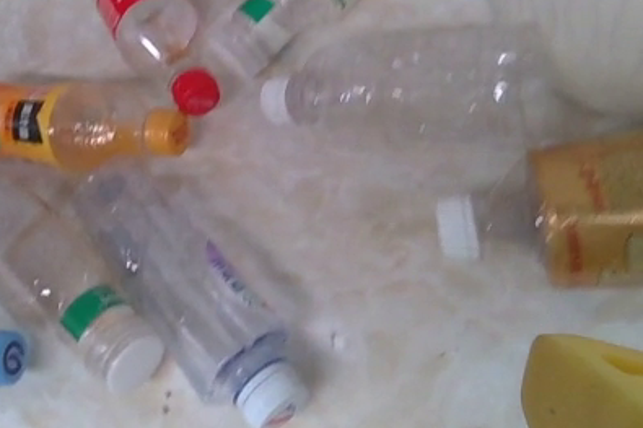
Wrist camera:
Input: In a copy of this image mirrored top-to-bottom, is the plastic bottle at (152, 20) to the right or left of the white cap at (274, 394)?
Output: left
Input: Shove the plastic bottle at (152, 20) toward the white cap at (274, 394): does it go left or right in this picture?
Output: right
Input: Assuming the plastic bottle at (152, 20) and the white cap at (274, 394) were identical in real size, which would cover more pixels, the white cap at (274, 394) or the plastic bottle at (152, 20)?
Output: the white cap
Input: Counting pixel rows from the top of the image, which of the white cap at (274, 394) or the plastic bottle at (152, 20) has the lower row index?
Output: the plastic bottle
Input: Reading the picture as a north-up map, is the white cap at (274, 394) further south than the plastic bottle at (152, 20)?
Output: yes
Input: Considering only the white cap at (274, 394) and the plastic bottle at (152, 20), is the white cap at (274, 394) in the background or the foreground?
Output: the foreground
